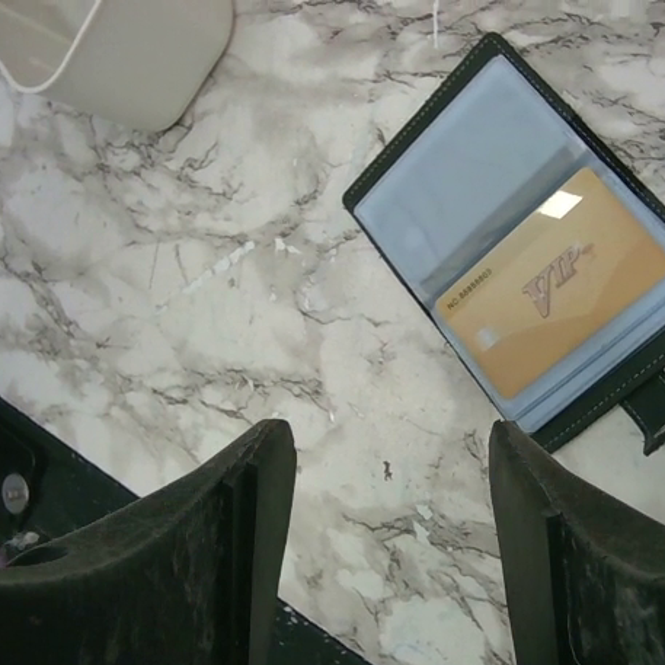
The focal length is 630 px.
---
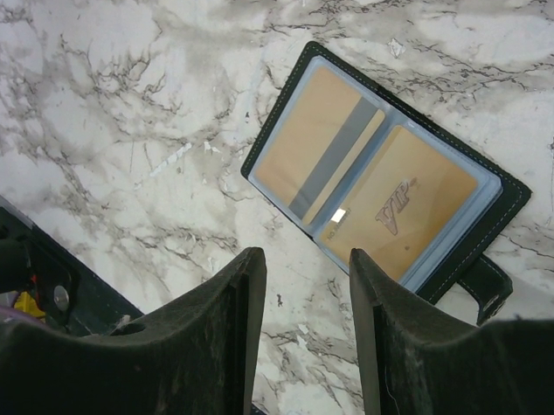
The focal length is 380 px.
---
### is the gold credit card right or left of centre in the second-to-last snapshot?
Right.

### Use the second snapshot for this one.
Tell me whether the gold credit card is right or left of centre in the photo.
Right.

